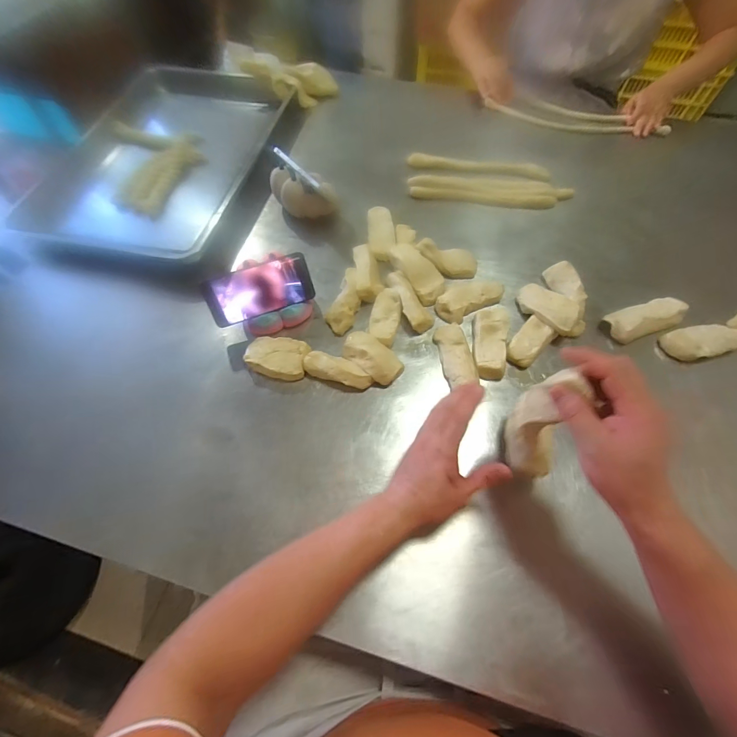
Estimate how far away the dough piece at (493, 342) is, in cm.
60.0
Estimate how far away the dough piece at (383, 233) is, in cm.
73.4
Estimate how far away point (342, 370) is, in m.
0.56
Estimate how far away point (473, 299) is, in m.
0.63
